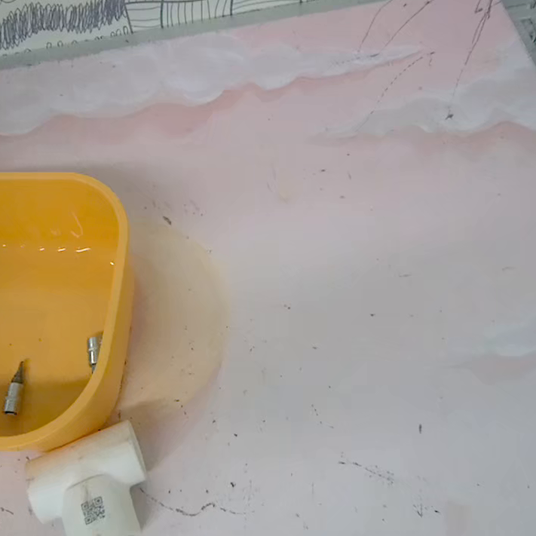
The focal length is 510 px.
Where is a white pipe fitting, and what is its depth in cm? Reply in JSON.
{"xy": [82, 476], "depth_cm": 27.1}
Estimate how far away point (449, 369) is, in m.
0.31
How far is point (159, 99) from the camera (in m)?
0.43
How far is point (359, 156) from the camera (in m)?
0.39
